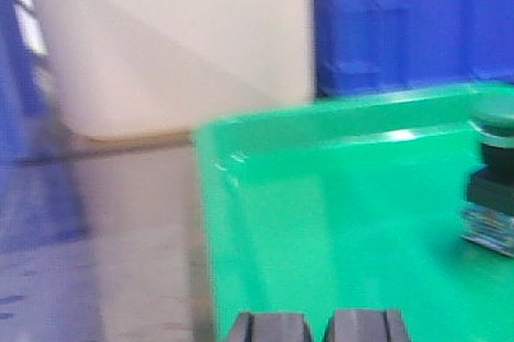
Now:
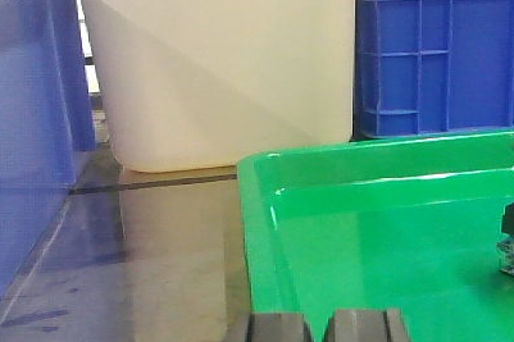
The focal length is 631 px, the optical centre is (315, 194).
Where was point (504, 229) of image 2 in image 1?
[467, 198]
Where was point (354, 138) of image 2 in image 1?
[313, 96]
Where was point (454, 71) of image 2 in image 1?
[414, 25]
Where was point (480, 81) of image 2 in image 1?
[440, 35]
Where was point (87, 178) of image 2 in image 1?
[38, 148]
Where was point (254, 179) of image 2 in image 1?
[213, 147]
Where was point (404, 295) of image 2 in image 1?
[370, 266]
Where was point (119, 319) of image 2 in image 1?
[78, 303]
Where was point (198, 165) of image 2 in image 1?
[153, 130]
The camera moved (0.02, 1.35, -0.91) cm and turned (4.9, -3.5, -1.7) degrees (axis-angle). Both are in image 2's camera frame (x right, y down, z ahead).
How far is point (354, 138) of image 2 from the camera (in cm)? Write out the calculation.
Match in image 1: (313, 96)
Lens distortion: small
Corrected for the turn = (313, 96) rotated by (-4.9, 3.5, 1.7) degrees = (354, 151)
Parallax in y = 151 - 138 = 13 px
Pixels from centre = 151 - 194 = -43 px
Depth = (focal length * move down - pixels from centre * move ahead) / parallax = (631 * 1.35 - (-43) * (-0.91)) / 13 = (851.85 - 39.13) / 13 = 812.72 / 13 = 62.5 cm
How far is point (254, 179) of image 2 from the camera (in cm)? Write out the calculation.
Match in image 1: (213, 147)
Lens distortion: small
Corrected for the turn = (213, 147) rotated by (-4.9, 3.5, 1.7) degrees = (253, 199)
Parallax in y = 199 - 179 = 20 px
Pixels from centre = 199 - 194 = 5 px
Depth = (focal length * move down - pixels from centre * move ahead) / parallax = (631 * 1.35 - 5 * (-0.91)) / 20 = (851.85 - (-4.55)) / 20 = 856.4 / 20 = 42.8 cm
